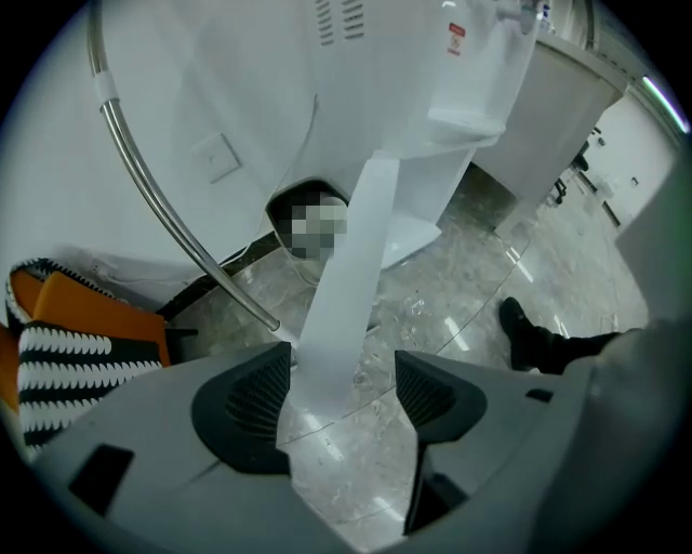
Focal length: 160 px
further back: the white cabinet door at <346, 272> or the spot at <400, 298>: spot at <400, 298>
